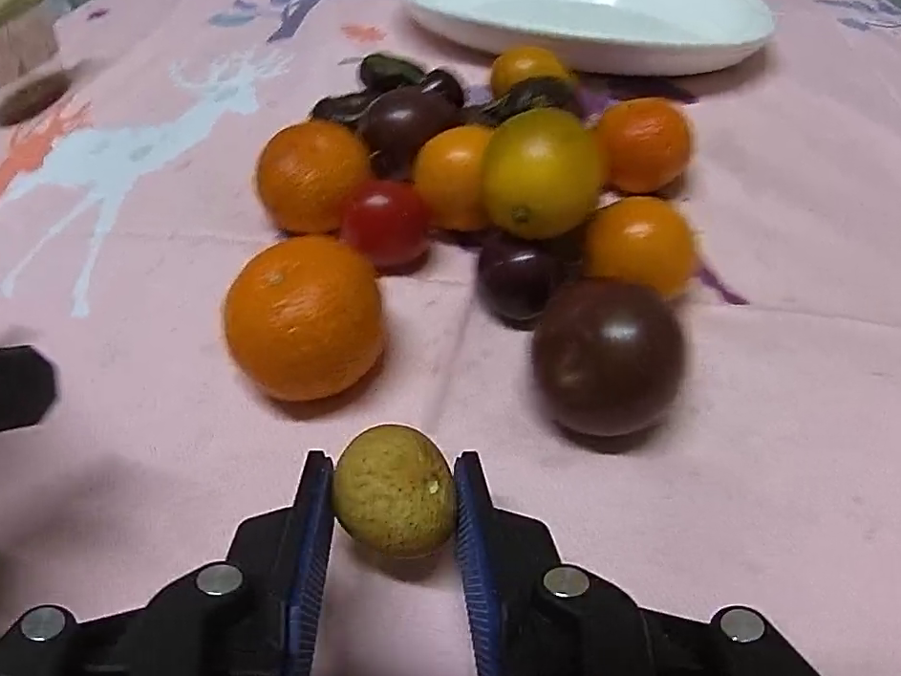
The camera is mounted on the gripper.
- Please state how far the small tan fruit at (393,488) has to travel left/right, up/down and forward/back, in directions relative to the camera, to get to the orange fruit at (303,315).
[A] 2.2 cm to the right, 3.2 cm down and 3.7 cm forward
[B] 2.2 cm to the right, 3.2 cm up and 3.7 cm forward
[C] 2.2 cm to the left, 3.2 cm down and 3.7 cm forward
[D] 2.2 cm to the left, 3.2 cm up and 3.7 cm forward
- D
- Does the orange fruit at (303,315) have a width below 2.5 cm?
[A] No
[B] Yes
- A
